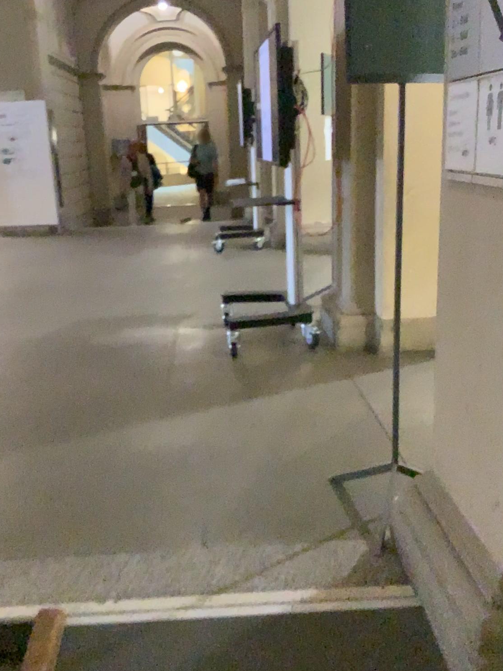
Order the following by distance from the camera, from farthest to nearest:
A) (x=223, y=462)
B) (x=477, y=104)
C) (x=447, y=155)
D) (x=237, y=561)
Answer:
(x=223, y=462)
(x=237, y=561)
(x=447, y=155)
(x=477, y=104)

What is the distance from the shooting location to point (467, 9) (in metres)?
1.69

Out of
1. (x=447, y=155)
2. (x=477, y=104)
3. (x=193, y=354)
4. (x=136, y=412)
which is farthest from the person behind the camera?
(x=193, y=354)

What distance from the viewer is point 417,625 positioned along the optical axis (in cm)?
197

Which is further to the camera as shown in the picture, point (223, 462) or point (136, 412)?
point (136, 412)

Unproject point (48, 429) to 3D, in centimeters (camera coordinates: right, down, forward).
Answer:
(-95, 44, 338)

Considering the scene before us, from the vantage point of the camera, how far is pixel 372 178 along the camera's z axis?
417 centimetres

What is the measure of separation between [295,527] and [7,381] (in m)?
2.21

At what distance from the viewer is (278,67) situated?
3.91 meters

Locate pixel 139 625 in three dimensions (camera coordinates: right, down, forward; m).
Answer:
(-0.30, 0.79, 1.99)

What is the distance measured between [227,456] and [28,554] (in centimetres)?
95

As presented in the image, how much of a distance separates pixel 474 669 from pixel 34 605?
47.1 inches

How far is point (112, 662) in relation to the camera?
186 cm

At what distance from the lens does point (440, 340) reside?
6.93ft

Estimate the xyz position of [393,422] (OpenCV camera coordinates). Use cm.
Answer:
(50, 30, 257)

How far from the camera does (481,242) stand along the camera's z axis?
1.68 meters

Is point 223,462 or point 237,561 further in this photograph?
point 223,462

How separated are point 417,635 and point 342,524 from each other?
1.87ft

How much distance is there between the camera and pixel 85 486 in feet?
9.17

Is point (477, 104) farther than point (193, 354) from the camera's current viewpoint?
No

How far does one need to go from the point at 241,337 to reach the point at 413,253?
1.27 metres

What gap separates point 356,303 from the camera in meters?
4.60

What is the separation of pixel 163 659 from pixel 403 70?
1.75 m
